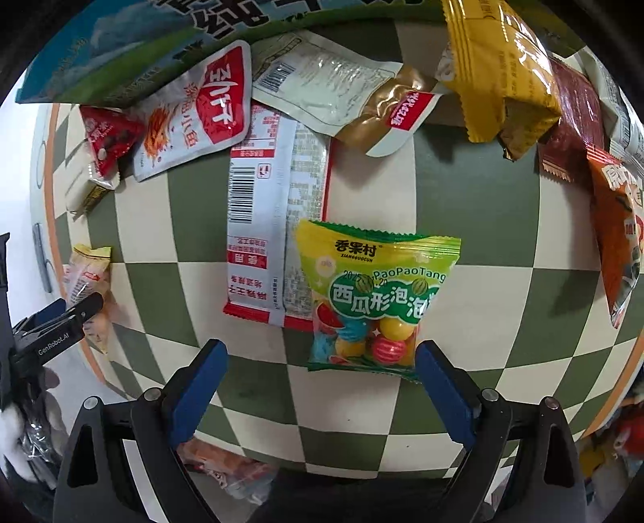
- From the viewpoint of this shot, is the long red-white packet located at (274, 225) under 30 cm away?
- yes
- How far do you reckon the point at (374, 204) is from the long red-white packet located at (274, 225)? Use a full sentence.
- The 3D distance between the point at (374, 204) and the long red-white packet located at (274, 225) comes to 5 cm.
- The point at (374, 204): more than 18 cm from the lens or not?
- no
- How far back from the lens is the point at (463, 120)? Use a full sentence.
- From the lens, the point at (463, 120) is about 9 cm away.
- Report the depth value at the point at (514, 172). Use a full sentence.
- The depth of the point at (514, 172) is 9 cm.
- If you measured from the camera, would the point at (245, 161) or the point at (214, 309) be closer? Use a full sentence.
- Comparing how far the point at (245, 161) and the point at (214, 309) are from the camera, the nearer is the point at (245, 161).
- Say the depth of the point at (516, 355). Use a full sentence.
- From the lens, the point at (516, 355) is about 13 cm away.
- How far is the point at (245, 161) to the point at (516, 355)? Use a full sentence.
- The actual distance between the point at (245, 161) and the point at (516, 355) is close to 22 cm.
